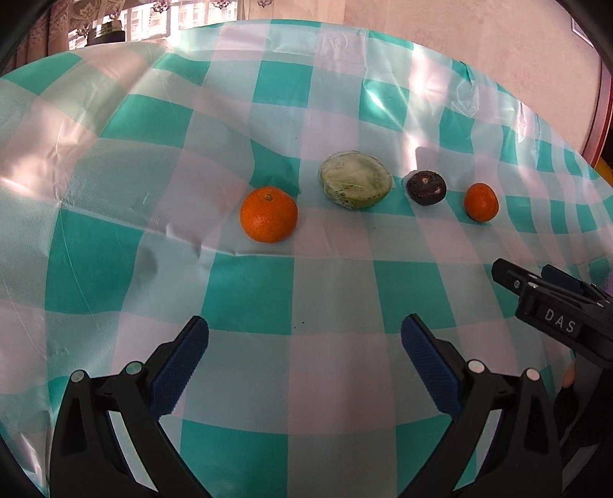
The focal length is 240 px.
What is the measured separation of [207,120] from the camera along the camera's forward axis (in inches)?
5.86

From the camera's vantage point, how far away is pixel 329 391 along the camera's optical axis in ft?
0.354

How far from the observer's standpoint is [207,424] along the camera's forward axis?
8.9 centimetres

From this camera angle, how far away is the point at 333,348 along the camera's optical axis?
0.408ft

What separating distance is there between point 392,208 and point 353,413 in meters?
0.177

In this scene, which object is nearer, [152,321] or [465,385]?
[465,385]

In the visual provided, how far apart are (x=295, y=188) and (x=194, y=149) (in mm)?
103

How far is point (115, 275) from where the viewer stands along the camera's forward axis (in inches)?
4.02

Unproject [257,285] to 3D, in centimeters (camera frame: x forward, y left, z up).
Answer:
(14.8, 3.0, -2.1)

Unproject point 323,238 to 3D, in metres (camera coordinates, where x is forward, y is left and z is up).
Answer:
(0.179, -0.014, 0.010)

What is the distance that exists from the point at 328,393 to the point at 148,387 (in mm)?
88

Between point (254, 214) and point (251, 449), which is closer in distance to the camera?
point (251, 449)

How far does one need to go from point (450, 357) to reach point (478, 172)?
28.5 centimetres

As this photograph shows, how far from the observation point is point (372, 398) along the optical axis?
0.345 ft

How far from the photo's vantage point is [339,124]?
217 millimetres

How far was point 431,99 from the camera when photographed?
211 mm

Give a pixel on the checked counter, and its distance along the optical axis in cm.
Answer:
(115, 238), 9.7 cm

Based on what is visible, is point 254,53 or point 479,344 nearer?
point 479,344
